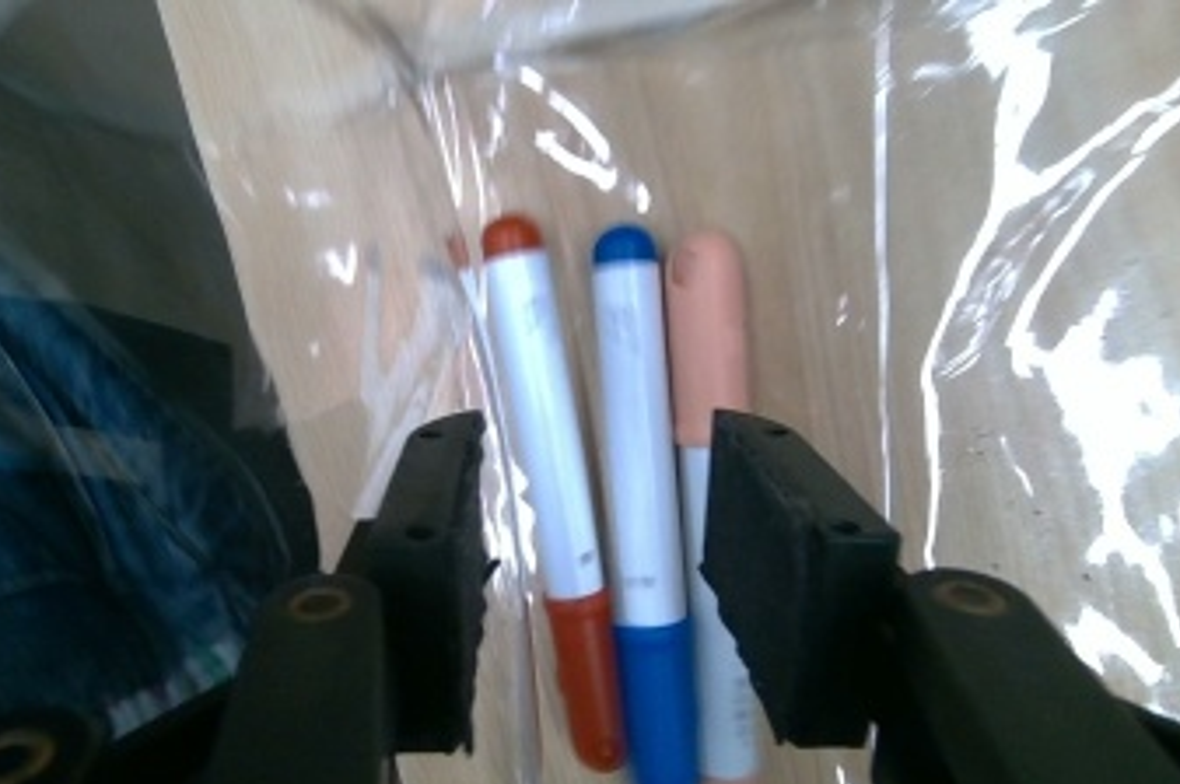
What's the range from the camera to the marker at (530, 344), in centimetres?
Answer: 17.2
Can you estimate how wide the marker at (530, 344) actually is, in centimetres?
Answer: 1.4
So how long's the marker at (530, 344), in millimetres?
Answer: 134
